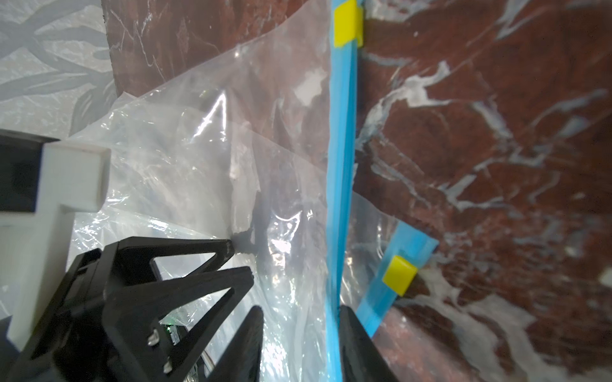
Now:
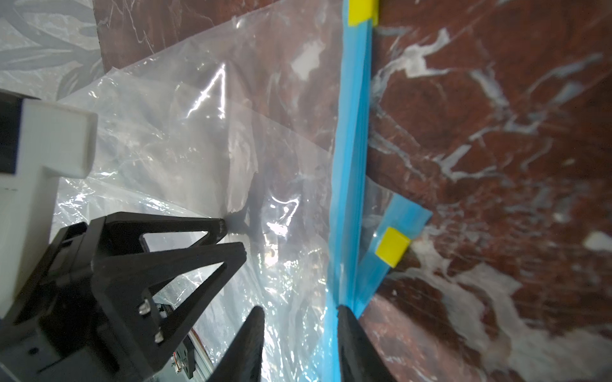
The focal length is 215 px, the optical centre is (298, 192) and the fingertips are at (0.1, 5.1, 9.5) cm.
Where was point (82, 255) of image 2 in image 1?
[95, 282]
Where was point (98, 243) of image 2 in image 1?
[111, 270]
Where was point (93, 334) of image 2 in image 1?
[104, 366]
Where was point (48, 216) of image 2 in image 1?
[65, 248]
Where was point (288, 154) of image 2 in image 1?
[291, 175]
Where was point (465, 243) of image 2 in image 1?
[474, 272]
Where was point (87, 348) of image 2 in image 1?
[98, 380]
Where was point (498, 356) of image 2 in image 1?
out of view
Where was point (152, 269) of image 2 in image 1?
[160, 299]
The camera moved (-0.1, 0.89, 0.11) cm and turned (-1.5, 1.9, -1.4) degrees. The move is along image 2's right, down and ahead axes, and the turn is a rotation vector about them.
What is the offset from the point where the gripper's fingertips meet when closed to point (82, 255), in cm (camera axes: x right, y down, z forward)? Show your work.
Match in image 1: (95, 282)
Lens distortion: small, but non-square pixels can throw off triangulation
Depth by eye ≈ 11.6 cm
Right of the camera ≈ -11.7 cm
Down from the camera ≈ 3.2 cm
From the fingertips = (right, down, depth) - fingertips = (-11.7, 3.2, 11.6) - (0.1, 5.1, 9.5) = (-11.8, -1.9, 2.1) cm
Is that point where the fingertips would close? no
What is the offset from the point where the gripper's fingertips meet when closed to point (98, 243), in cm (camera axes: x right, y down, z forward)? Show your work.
Match in image 1: (111, 270)
Lens distortion: small, but non-square pixels can throw off triangulation
Depth by eye ≈ 12.5 cm
Right of the camera ≈ -11.7 cm
Down from the camera ≈ 2.8 cm
From the fingertips = (right, down, depth) - fingertips = (-11.7, 2.8, 12.5) - (0.1, 5.1, 9.5) = (-11.8, -2.3, 3.0) cm
Is that point where the fingertips would close? no
